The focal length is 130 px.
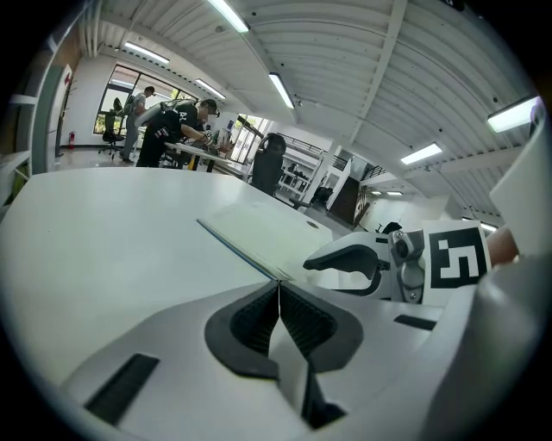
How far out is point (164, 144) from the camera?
115.5 cm

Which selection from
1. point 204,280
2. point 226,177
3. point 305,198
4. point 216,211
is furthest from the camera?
point 305,198

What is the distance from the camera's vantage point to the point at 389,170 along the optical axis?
3078 mm

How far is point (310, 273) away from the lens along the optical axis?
0.689ft

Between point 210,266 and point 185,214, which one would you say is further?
point 185,214

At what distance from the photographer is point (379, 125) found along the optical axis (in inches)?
76.58

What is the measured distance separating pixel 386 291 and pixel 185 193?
39.7 cm

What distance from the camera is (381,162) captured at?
10.192 feet

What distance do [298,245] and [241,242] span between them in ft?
0.455

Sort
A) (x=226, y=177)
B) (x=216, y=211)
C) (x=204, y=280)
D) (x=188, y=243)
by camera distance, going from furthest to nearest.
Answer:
(x=226, y=177)
(x=216, y=211)
(x=188, y=243)
(x=204, y=280)

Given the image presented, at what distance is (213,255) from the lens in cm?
16.1

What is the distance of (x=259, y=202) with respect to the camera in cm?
45.5

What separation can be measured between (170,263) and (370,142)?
14.253 ft

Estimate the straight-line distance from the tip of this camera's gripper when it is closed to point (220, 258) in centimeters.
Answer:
9.8

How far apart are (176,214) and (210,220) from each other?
0.206 ft

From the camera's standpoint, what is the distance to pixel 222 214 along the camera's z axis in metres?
0.267

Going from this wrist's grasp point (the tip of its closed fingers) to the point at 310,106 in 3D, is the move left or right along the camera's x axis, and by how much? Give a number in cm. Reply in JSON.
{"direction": "right", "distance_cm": 84.0}

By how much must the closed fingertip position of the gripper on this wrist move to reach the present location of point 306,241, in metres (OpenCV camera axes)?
(0.071, 0.007, 0.223)

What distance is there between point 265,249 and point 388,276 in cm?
18.2

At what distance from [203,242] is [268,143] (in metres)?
1.030

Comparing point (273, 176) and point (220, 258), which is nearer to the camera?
point (220, 258)

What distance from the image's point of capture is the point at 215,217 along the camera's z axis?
0.245m

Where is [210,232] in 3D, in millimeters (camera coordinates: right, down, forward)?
(-108, 24, 197)

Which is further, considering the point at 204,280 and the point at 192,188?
the point at 192,188

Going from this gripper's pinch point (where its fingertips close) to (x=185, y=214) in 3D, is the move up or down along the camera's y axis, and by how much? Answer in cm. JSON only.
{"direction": "up", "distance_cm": 6.2}

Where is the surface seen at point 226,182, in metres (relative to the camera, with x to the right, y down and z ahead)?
(-0.210, -0.154, 0.518)

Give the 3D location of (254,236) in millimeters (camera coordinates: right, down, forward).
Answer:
(-41, 35, 248)
